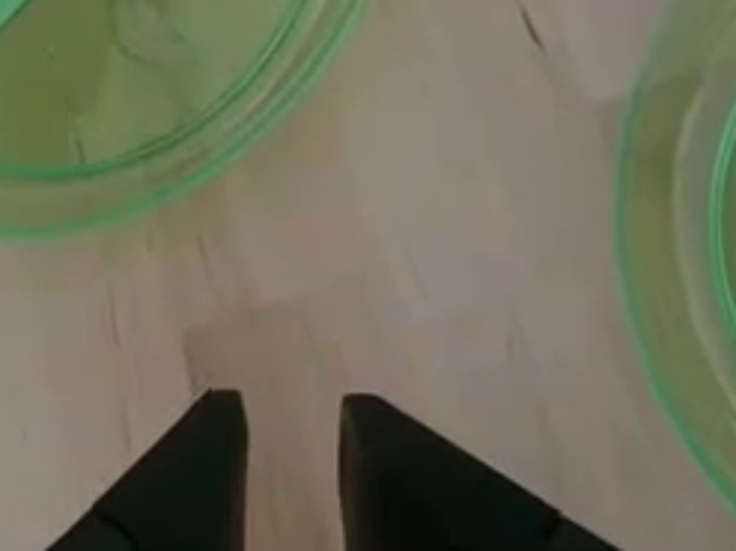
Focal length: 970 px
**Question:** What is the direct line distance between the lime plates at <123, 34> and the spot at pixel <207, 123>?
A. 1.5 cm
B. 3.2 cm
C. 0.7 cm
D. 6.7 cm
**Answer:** B

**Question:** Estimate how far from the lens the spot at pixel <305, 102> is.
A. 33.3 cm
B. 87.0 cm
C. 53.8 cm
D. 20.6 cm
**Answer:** D

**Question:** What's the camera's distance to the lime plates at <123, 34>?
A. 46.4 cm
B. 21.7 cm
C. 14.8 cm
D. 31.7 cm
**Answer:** B

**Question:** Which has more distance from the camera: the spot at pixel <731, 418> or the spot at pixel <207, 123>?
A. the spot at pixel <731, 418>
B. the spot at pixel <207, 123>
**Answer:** B

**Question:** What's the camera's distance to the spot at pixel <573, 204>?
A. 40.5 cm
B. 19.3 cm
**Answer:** B

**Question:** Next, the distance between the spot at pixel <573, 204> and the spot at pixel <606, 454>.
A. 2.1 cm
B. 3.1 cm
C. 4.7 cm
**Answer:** C

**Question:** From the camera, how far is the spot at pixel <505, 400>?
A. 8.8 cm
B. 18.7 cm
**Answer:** B

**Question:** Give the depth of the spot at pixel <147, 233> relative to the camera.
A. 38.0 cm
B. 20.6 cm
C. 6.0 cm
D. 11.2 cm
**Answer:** B

